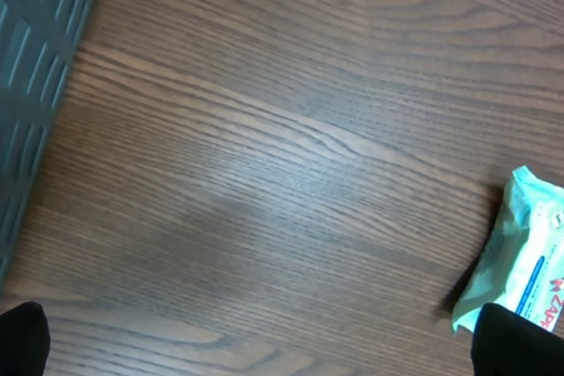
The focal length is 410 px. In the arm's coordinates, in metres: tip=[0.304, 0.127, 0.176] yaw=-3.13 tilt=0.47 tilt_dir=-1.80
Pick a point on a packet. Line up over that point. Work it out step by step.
Packet: at (548, 223)
Where the gripper would land: (219, 230)
Offset right in the picture ≈ 0.221 m
Offset up in the picture ≈ 0.009 m
Picture right, in the arm's axes = (cos(yaw), sin(yaw)) = (cos(-3.13), sin(-3.13)) = (-1.000, -0.012)
Picture up, in the arm's axes = (-sin(yaw), cos(yaw)) = (0.012, -1.000)
Move = offset right × picture right + offset up × picture up = 0.221 × (-1.000, -0.012) + 0.009 × (0.012, -1.000) = (-0.221, -0.012) m
Goal = tip + move = (0.304, 0.127) + (-0.221, -0.012) = (0.083, 0.115) m
Length of the move = √((-0.221)² + (-0.012)²) = 0.221 m
Lined up before the move (within 0.02 m)? 0.221 ≥ 0.02, so no
